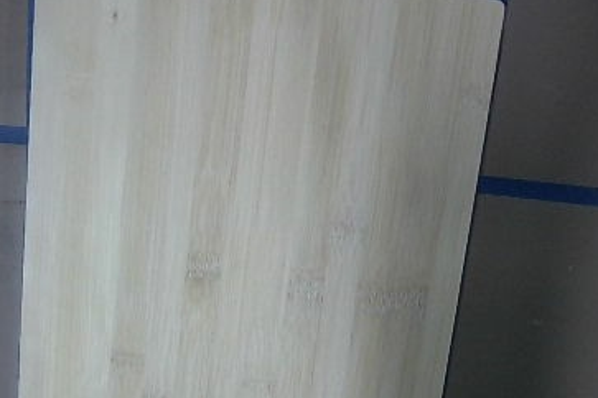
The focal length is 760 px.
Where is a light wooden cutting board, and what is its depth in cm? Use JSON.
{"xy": [254, 153], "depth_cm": 41.0}
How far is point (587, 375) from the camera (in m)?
0.433
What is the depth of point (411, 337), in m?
0.427
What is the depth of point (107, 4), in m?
0.399
